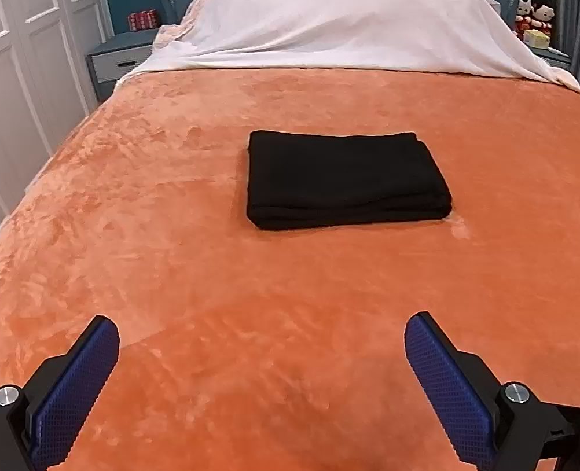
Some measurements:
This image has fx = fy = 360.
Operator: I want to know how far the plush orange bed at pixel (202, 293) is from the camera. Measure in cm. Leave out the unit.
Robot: 41.9
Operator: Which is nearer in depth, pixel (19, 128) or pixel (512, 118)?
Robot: pixel (512, 118)
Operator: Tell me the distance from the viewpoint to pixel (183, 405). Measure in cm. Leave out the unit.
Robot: 31.5
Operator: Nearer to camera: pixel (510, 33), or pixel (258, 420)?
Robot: pixel (258, 420)
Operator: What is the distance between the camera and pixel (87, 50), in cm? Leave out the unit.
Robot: 148.6
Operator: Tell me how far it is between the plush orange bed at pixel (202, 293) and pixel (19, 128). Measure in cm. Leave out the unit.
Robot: 126.3
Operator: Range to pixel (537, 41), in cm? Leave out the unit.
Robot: 140.9
